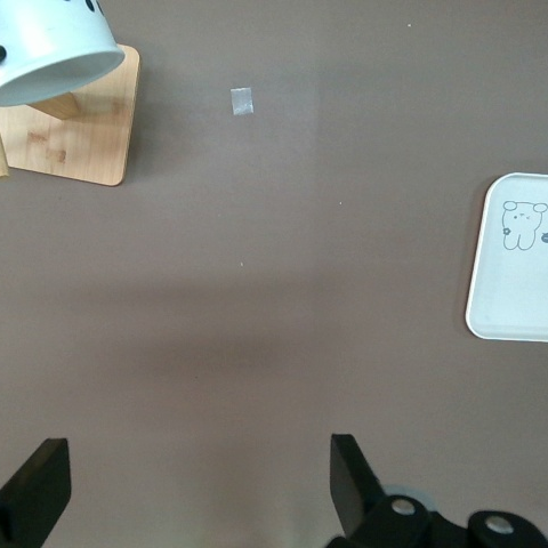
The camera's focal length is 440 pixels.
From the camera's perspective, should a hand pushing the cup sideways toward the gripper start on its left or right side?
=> left
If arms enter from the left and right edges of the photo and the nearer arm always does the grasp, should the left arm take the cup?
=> yes
